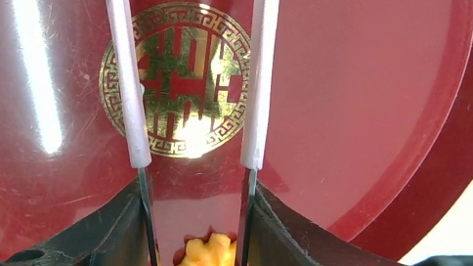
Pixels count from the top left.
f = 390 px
If you were moving the dark red plate at (2, 145) instead, would you move it right or left, as the camera sees it, to put it dead centre? Answer: right
Would cropping away the left half of the photo leave the part of the dark red plate at (2, 145) in it? Answer: no
